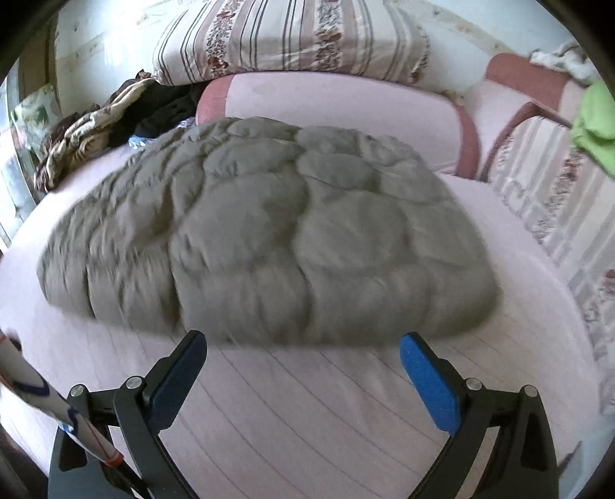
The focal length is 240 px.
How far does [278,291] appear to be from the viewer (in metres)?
0.156

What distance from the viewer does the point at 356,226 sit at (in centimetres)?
18.0

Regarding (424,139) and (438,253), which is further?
(424,139)

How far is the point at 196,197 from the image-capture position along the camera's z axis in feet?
0.601

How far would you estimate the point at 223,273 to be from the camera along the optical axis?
15.4cm

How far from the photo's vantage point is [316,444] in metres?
0.148

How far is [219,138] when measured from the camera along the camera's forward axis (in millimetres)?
248

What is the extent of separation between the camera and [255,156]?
21.4 cm

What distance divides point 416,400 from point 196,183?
0.285m

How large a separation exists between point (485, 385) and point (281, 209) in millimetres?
277

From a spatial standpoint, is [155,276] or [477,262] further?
[477,262]

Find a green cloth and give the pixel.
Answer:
(593, 127)

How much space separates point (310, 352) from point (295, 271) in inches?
3.60

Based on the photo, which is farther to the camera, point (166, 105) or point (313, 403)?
point (166, 105)

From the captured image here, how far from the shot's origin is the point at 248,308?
15.4 cm

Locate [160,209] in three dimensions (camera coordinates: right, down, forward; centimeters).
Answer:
(-12.3, -4.8, 17.2)

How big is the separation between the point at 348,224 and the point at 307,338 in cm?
9.2

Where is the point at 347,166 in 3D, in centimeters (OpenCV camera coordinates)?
(4.8, -10.9, 24.2)
